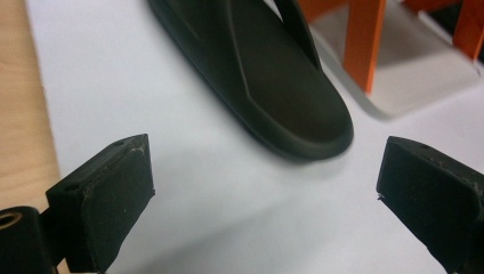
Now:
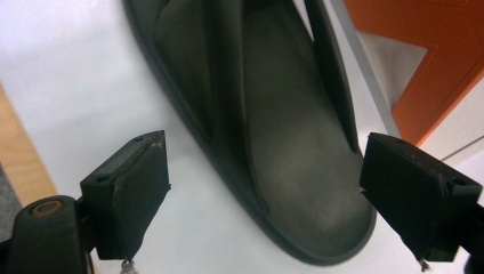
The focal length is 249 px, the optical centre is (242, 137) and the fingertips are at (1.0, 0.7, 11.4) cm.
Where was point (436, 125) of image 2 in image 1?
[373, 57]
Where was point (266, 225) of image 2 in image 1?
[256, 114]
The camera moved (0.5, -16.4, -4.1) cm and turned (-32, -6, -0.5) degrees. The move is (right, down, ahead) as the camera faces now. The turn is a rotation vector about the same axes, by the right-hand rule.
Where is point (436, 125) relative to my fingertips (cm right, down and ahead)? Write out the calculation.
Match in image 1: (373, 57)
Lens distortion: small
Corrected for the turn = (373, 57) rotated by (32, 6, 0.5) degrees = (490, -176)
Disparity in y = -176 − 125 = -301 px
Pixels from centre = -176 − 137 = -313 px
Depth = (focal length × move down − pixels from centre × move ahead) ÷ disparity = (249 × (-16.4) − (-313) × (-4.1)) ÷ (-301) = (-4083.6 − 1283.3) ÷ (-301) = -5366.9 ÷ (-301) = 17.8 cm
Right of the camera ≈ 14.1 cm
Down from the camera ≈ -0.9 cm
From the fingertips = (right, down, depth) − fingertips = (14.1, -0.9, 17.8) − (1.0, 0.7, 11.4) = (13.1, -1.6, 6.4) cm
Between the fingers? no
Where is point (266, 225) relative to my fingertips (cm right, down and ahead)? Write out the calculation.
Match in image 1: (256, 114)
Lens distortion: small
Corrected for the turn = (256, 114) rotated by (32, 6, 0.5) degrees = (291, -54)
Disparity in y = -54 − 225 = -279 px
Pixels from centre = -54 − 137 = -191 px
Depth = (focal length × move down − pixels from centre × move ahead) ÷ disparity = (249 × (-16.4) − (-191) × (-4.1)) ÷ (-279) = (-4083.6 − 783.1) ÷ (-279) = -4866.7 ÷ (-279) = 17.4 cm
Right of the camera = (x − centre x) × depth ÷ focal length = (266 − 242) × 17.4 ÷ 249 = 1.7 cm
Down from the camera = (y − centre y) × depth ÷ focal length = (225 − 137) × 17.4 ÷ 249 = 6.1 cm
From the fingertips = (right, down, depth) − fingertips = (1.7, 6.1, 17.4) − (1.0, 0.7, 11.4) = (0.7, 5.4, 6.0) cm
Between the fingers? no
